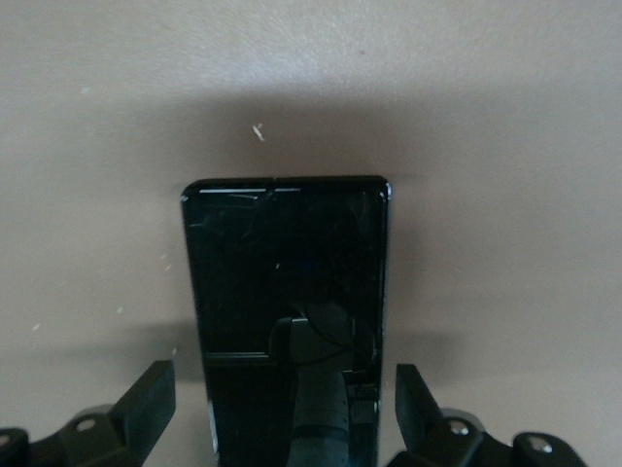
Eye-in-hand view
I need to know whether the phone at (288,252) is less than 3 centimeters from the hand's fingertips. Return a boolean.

False

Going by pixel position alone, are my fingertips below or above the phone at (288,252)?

Below

